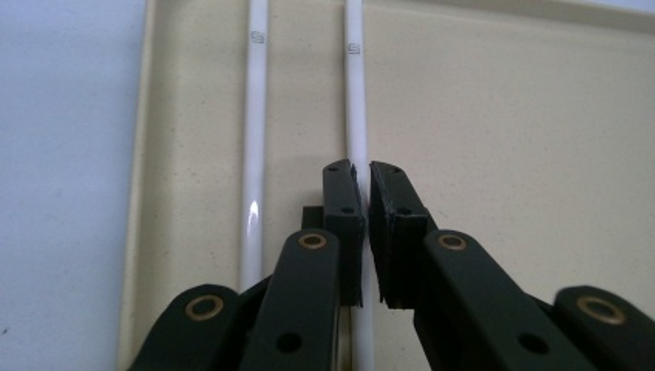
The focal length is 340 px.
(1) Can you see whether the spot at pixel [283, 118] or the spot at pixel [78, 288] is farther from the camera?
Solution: the spot at pixel [283, 118]
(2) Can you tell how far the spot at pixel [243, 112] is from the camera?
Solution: around 4.6 inches
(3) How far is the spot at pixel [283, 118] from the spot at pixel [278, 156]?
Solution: around 0.6 inches
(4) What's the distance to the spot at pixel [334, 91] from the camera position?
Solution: around 5.1 inches
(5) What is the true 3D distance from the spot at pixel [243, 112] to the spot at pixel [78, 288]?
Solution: around 2.8 inches
